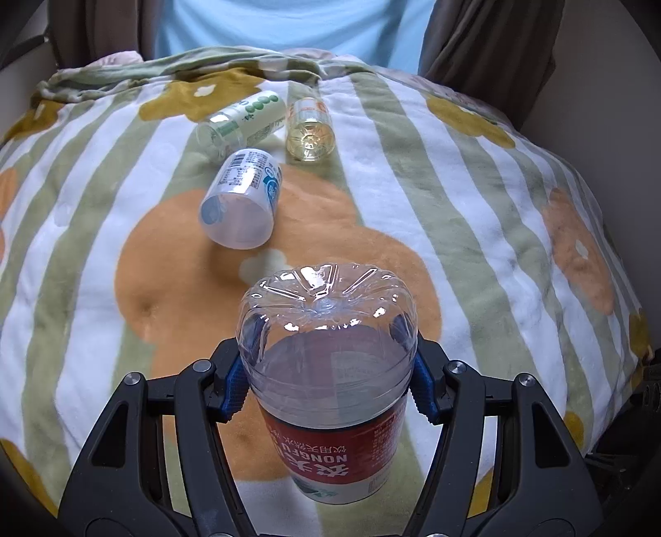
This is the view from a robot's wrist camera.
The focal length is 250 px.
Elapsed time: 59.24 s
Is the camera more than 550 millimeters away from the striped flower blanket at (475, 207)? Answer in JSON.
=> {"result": false}
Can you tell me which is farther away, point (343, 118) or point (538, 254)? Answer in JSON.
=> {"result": "point (343, 118)"}
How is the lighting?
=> Soft and fairly dim
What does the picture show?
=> A black gripper holds an upside-down clear bottle with a red label above striped, flowered bedding where other containers lie.
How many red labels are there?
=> There is one red label.
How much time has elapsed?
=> The elapsed time is 59.24 s.
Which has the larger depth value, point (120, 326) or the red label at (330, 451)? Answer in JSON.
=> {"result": "point (120, 326)"}
